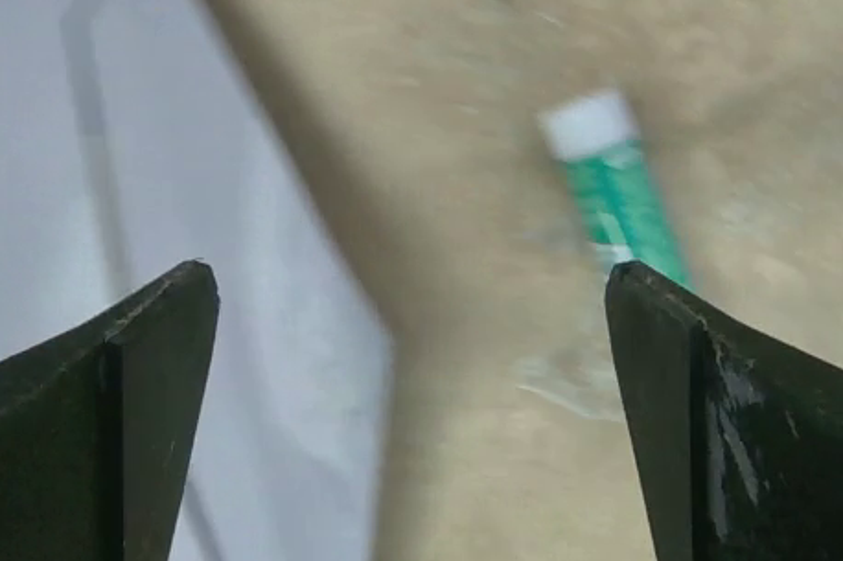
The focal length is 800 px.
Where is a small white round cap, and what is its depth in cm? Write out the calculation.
Position in the image: (591, 124)
Opposite edges: (548, 141), (628, 109)
Span in pixels = sqrt((628 - 548)^2 + (141 - 109)^2) = 86 px
Actual span ≈ 2.0 cm
Depth = focal length * actual span / span in pixels = 800 * 2.0 / 86 = 18.6 cm
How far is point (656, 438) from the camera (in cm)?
12.1
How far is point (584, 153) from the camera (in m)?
0.19
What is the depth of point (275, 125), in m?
0.21
